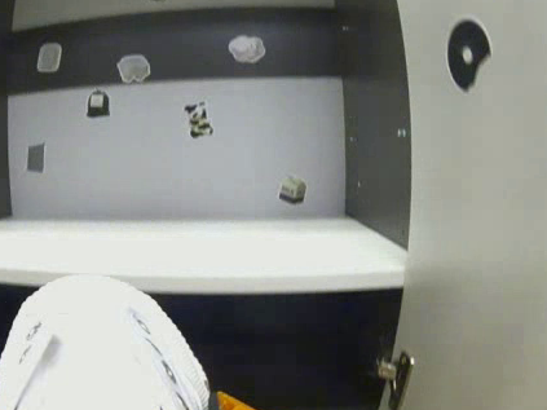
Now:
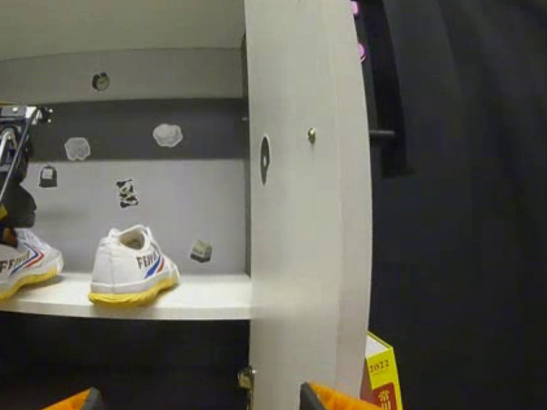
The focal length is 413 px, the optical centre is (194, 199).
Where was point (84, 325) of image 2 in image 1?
hidden
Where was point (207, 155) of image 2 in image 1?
[295, 72]
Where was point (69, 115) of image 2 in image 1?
[121, 30]
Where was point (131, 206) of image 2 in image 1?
[204, 135]
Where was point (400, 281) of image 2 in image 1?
hidden
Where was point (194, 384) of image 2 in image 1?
[284, 356]
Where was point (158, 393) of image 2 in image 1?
[243, 370]
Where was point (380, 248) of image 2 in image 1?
hidden
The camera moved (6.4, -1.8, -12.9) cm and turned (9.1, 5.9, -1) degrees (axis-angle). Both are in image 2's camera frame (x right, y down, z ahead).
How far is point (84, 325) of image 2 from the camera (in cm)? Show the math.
Same point in image 1: hidden, so can't triangulate
Depth ≈ 67.5 cm
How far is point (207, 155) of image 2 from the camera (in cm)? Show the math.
Same point in image 1: (295, 72)
Lens distortion: too large to triangulate
Depth ≈ 70.6 cm
